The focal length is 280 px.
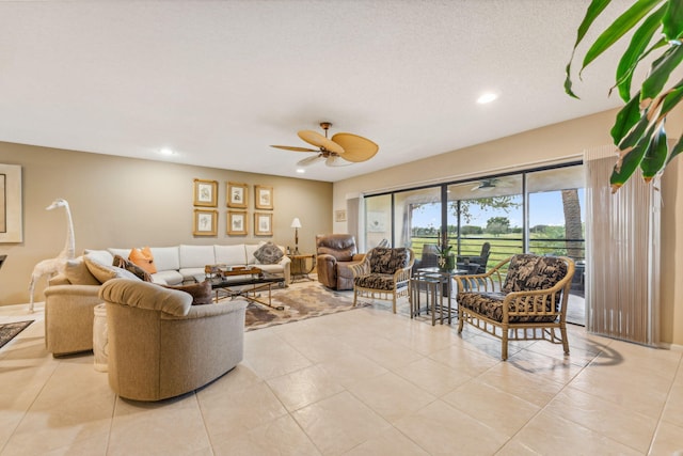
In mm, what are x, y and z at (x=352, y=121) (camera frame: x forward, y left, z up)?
(3299, -134, 1277)

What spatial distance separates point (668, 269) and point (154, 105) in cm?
546

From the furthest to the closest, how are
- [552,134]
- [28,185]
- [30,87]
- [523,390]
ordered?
[28,185]
[552,134]
[30,87]
[523,390]

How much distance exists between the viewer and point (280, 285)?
5.38 meters

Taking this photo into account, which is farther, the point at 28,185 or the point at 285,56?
the point at 28,185

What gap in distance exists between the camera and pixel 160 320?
1811 millimetres

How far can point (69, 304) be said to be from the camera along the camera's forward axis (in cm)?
240

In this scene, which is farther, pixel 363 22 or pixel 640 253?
pixel 640 253

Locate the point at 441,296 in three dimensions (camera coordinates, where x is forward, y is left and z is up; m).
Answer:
(3.35, -1.21, -0.83)

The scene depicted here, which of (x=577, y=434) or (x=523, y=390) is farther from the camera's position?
(x=523, y=390)

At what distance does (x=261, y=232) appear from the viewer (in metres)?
6.31

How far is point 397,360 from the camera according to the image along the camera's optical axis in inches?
95.7

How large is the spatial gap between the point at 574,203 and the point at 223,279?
16.0 feet

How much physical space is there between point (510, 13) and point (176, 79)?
8.50ft

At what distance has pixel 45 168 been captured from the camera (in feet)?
14.1

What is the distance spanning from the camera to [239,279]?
4.07m

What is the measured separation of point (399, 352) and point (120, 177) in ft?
17.7

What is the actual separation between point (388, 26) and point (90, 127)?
391 centimetres

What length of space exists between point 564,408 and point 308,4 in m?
2.97

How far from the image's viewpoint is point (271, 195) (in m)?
6.40

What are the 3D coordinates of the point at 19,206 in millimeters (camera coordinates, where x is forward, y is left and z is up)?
(4094, 4778, 317)

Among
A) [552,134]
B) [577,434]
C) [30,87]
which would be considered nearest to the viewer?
[577,434]

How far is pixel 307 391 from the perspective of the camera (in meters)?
1.96
